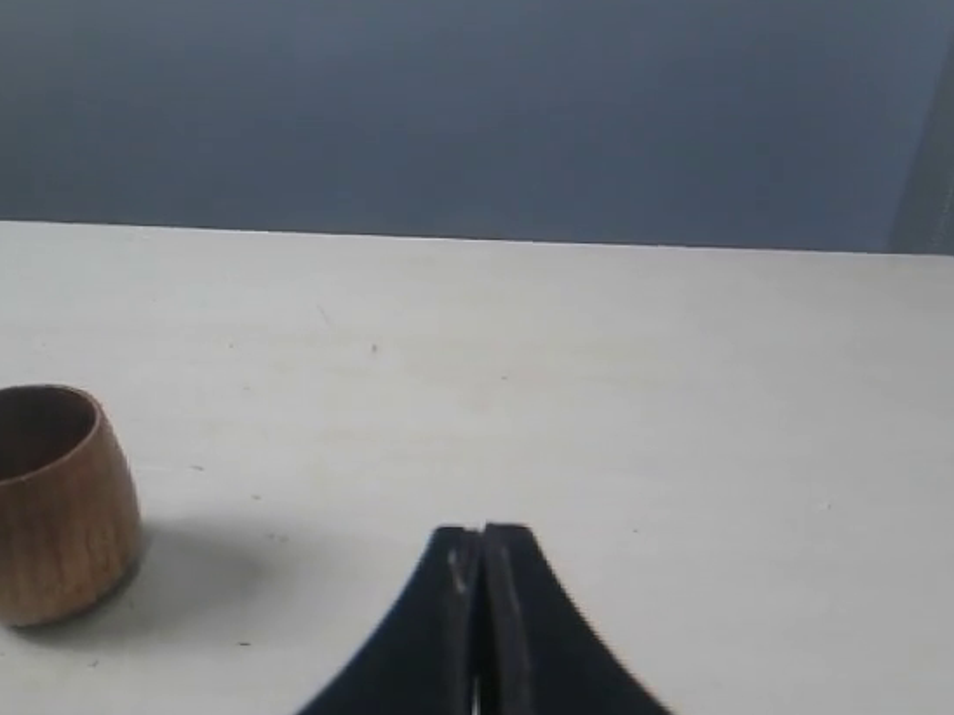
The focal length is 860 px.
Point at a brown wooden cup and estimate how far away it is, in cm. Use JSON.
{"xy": [35, 507], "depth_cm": 30.6}
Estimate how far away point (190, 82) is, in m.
0.868
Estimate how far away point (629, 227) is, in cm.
95.0
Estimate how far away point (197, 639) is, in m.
0.341
